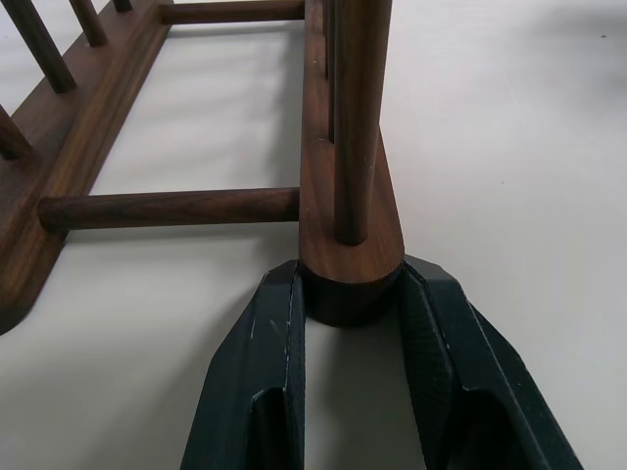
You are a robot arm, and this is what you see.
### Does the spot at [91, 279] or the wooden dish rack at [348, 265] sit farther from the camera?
The spot at [91, 279]

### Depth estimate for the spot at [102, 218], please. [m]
0.103 metres

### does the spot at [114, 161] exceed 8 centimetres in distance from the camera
Yes

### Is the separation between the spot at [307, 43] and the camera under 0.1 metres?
No

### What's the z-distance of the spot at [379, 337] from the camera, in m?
0.096 metres

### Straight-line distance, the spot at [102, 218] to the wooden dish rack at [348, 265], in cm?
6.8 centimetres

